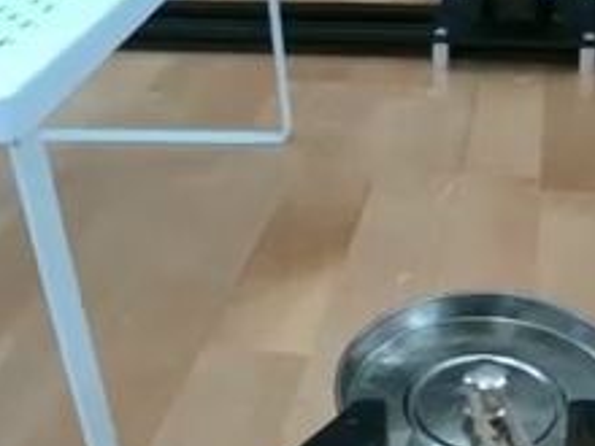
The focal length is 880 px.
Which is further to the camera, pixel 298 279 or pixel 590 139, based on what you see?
pixel 590 139

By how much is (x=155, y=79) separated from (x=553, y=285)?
0.38 metres

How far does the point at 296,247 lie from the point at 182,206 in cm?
8.2

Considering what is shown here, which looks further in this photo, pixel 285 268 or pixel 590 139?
pixel 590 139

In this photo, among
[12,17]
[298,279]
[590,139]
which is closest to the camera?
[12,17]

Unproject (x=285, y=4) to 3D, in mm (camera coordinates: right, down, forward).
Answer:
(-8, -183, 757)

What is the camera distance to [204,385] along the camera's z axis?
363 millimetres

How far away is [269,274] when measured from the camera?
432 millimetres

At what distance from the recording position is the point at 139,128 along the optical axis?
60.1 centimetres

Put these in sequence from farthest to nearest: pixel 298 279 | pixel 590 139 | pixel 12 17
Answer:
1. pixel 590 139
2. pixel 298 279
3. pixel 12 17

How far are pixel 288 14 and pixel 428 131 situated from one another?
0.736 ft

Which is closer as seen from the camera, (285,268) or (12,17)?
(12,17)

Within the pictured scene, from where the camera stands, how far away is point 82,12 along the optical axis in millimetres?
281

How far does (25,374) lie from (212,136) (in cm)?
23.9

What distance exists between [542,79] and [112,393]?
40.6 cm

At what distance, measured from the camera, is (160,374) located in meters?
0.37

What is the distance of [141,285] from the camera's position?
43.3cm

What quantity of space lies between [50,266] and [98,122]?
1.227 feet

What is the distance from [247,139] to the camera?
1.869 ft

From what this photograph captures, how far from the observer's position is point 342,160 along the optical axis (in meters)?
0.54

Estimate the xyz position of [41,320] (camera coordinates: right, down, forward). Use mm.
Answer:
(-116, 46, 415)

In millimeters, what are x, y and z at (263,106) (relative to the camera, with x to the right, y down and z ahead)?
(-21, -79, 616)

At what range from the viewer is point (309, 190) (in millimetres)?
506
